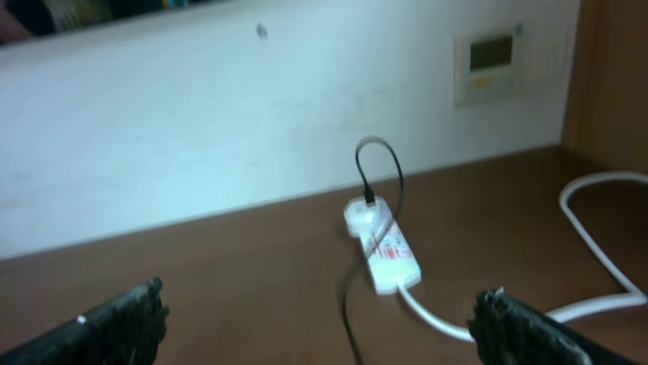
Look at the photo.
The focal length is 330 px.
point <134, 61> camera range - 56.5 cm
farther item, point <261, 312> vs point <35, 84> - point <35, 84>
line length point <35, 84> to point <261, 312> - 55.2 cm
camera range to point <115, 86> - 57.9 cm
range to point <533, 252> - 45.0 cm
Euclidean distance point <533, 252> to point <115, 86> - 72.1 cm
